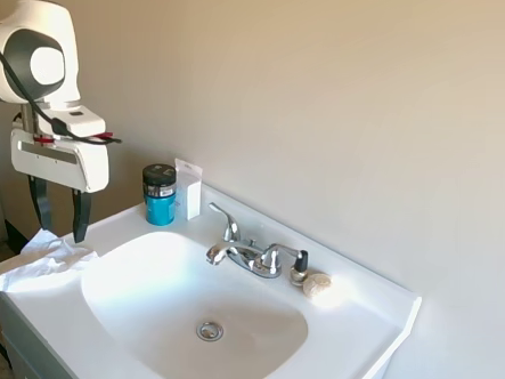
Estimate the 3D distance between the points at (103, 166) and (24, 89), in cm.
15.3
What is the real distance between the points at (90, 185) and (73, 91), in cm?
13.9
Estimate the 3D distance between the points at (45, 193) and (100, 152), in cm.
16.2
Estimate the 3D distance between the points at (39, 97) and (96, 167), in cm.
12.1
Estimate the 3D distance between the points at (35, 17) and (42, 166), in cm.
21.6
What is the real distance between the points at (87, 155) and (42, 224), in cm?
19.5
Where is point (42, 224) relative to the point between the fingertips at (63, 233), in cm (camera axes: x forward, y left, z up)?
1.1, 3.8, 1.5
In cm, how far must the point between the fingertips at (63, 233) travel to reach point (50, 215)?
4.6
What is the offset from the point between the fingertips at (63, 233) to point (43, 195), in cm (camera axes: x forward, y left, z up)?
-0.2, 3.2, 6.3
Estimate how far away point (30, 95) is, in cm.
56.0
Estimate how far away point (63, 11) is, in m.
0.62
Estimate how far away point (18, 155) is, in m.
0.74
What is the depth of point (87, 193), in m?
0.69
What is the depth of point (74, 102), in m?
0.66
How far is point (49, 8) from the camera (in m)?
0.60
